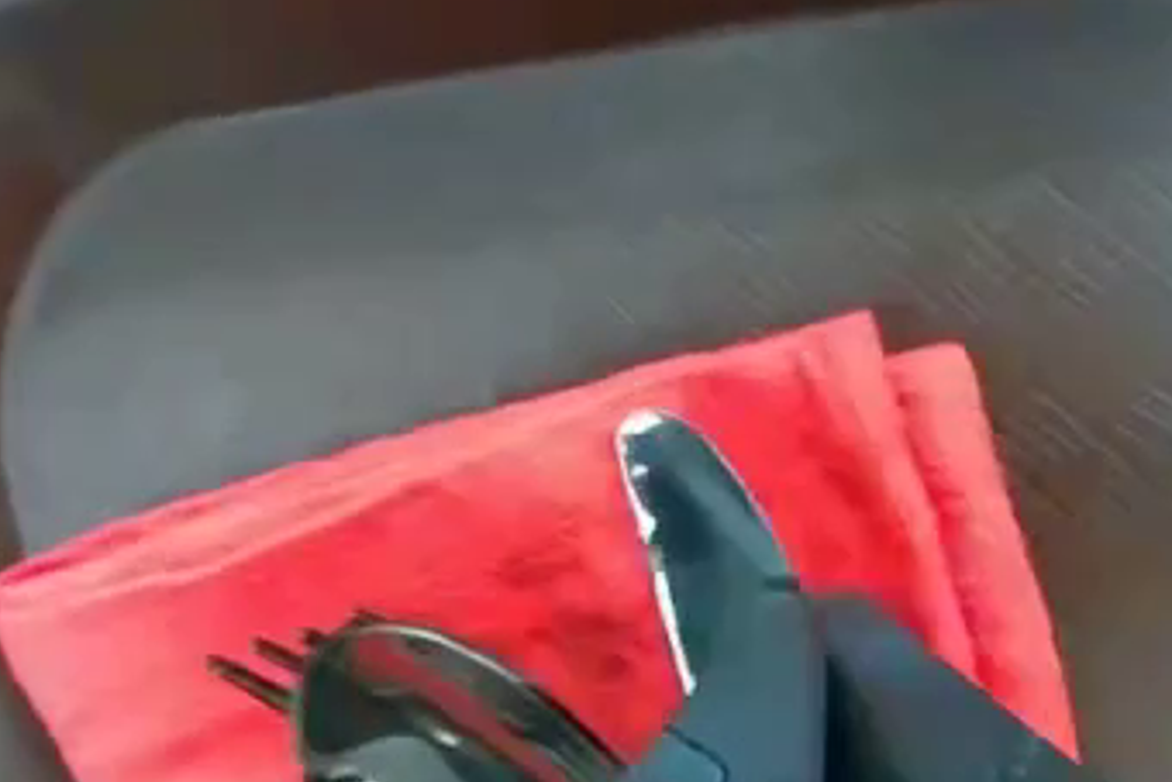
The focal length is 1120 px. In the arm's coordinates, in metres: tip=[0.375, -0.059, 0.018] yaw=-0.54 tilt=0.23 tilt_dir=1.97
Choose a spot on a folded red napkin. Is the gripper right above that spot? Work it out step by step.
Folded red napkin: pixel (477, 532)
Going straight down, the gripper lands at: (839, 614)
Offset right in the image ≈ -0.037 m
Offset up in the image ≈ 0.011 m
Image right, in the arm's axes = (cos(yaw), sin(yaw)) = (cos(-0.54), sin(-0.54)) = (0.858, -0.514)
Image up, in the arm's axes = (-sin(yaw), cos(yaw)) = (0.514, 0.858)
Move = offset right × image right + offset up × image up = -0.037 × (0.858, -0.514) + 0.011 × (0.514, 0.858) = (-0.026, 0.028) m
New position = tip + move = (0.375, -0.059) + (-0.026, 0.028) = (0.349, -0.031) m
Length of the move = √((-0.026)² + 0.028²) = 0.038 m
Lined up (within 0.02 m)? 0.038 ≥ 0.02, so no
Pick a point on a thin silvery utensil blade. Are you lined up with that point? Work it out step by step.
Thin silvery utensil blade: pixel (660, 501)
Going straight down, the gripper lands at: (839, 614)
Offset right in the image ≈ -0.017 m
Offset up in the image ≈ 0.014 m
Image right, in the arm's axes = (cos(yaw), sin(yaw)) = (cos(-0.54), sin(-0.54)) = (0.858, -0.514)
Image up, in the arm's axes = (-sin(yaw), cos(yaw)) = (0.514, 0.858)
Move = offset right × image right + offset up × image up = -0.017 × (0.858, -0.514) + 0.014 × (0.514, 0.858) = (-0.007, 0.021) m
New position = tip + move = (0.375, -0.059) + (-0.007, 0.021) = (0.368, -0.038) m
Length of the move = √((-0.007)² + 0.021²) = 0.022 m
Lined up (within 0.02 m)? 0.022 ≥ 0.02, so no
